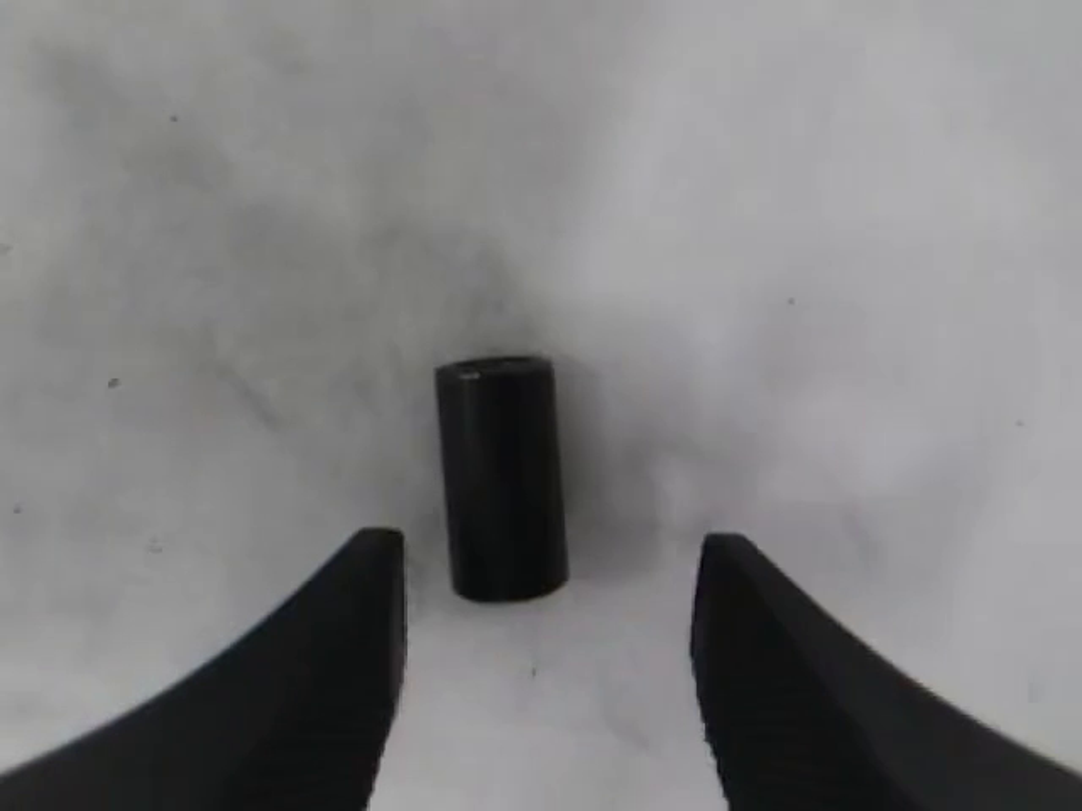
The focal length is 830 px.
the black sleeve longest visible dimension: 3.5cm
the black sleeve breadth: 1.7cm
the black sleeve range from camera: 11.8cm
